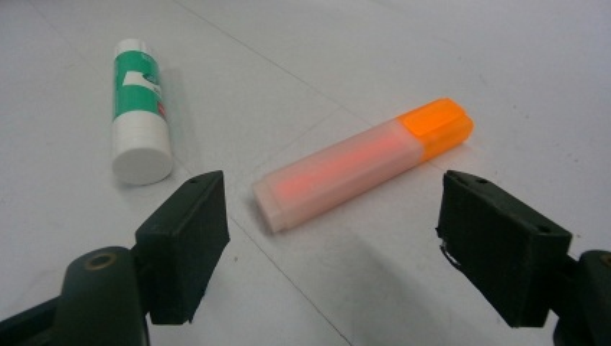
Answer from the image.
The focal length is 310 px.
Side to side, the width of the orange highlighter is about three centimetres.
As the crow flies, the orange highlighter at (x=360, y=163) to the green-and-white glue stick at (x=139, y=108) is eleven centimetres.
